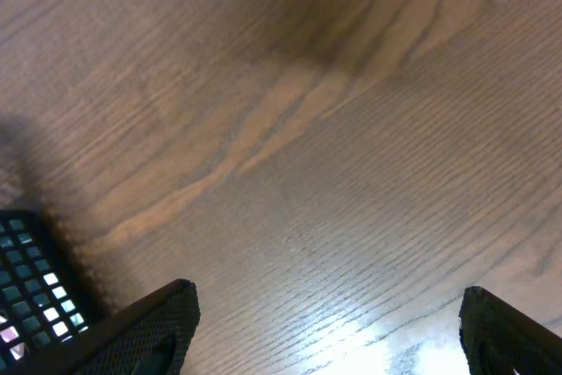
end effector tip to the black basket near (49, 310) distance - 25.0 cm
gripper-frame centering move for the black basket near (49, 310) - left 19.8 cm and down 10.9 cm
